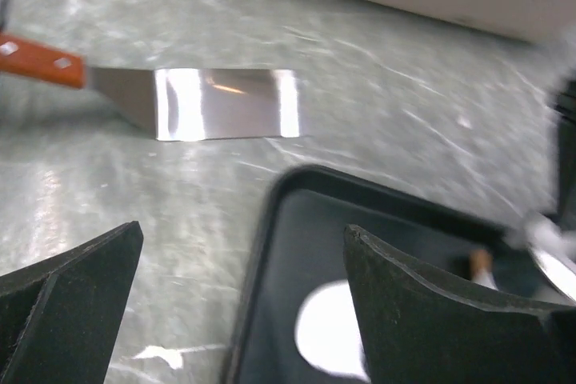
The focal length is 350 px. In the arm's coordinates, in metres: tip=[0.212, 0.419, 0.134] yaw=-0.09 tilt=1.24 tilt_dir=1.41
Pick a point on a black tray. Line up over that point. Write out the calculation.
Black tray: pixel (322, 200)
Where the gripper would land: (214, 272)
Error right in the image ≈ 0.091 m
Error up in the image ≈ 0.063 m
Image right, in the arm's axes = (cos(yaw), sin(yaw)) = (cos(-0.09), sin(-0.09)) = (0.996, -0.090)
Image up, in the arm's axes = (-sin(yaw), cos(yaw)) = (0.090, 0.996)
Move = error right × image right + error up × image up = 0.091 × (0.996, -0.090) + 0.063 × (0.090, 0.996) = (0.096, 0.055) m
New position = tip + move = (0.212, 0.419) + (0.096, 0.055) = (0.308, 0.474) m
Distance to move = √(0.096² + 0.055²) = 0.111 m
Lined up before the move (within 0.02 m)? 0.111 ≥ 0.02, so no
